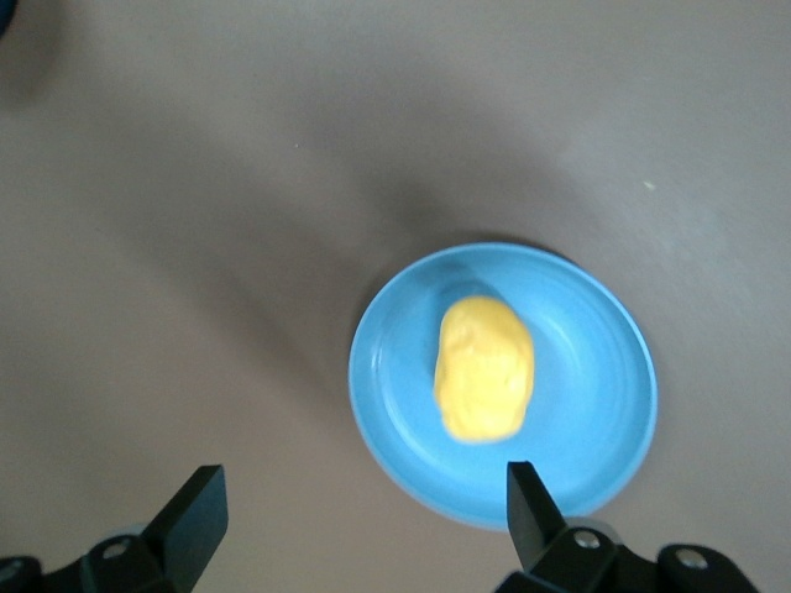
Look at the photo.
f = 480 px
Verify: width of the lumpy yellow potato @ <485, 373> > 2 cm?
Yes.
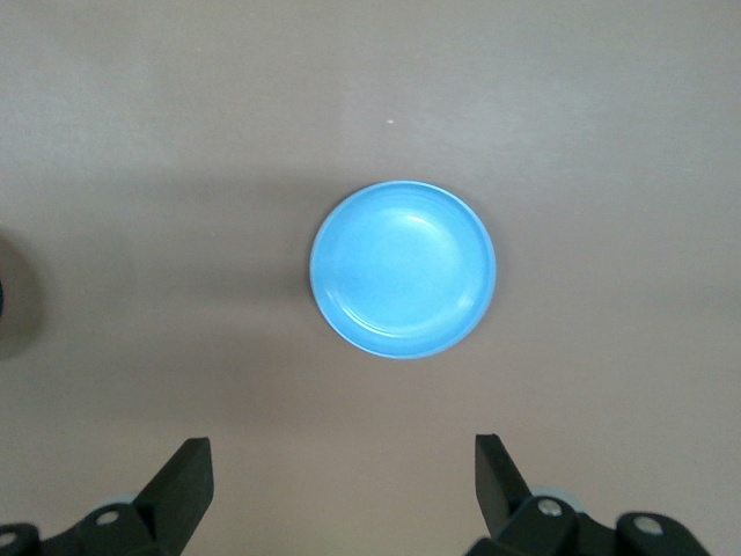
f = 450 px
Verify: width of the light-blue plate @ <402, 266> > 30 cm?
No.
